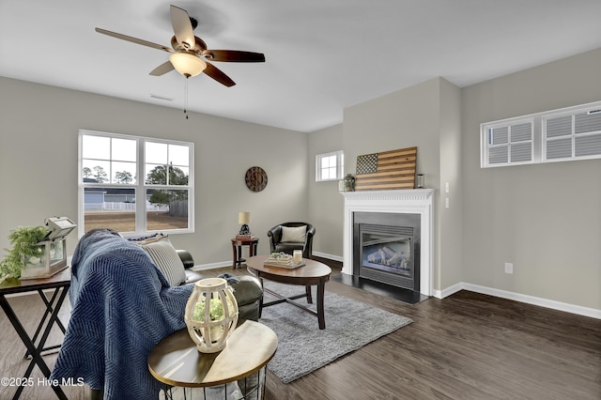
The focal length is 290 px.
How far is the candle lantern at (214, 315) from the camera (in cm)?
122.6
